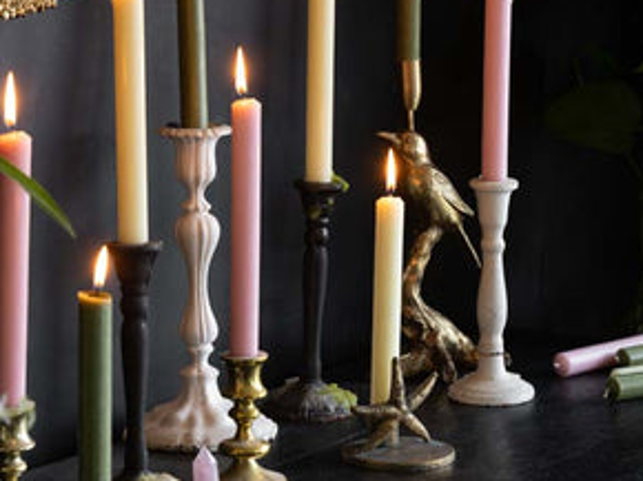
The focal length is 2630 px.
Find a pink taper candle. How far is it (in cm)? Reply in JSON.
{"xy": [245, 218], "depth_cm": 207.8}
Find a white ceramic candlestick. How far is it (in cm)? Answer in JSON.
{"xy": [198, 313], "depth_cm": 220.1}
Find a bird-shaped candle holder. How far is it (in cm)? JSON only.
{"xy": [429, 233], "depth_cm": 241.9}
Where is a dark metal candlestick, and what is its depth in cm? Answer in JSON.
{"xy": [138, 384], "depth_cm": 202.5}
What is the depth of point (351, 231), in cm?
258.2
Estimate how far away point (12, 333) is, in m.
1.913
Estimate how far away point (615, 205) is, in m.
2.957
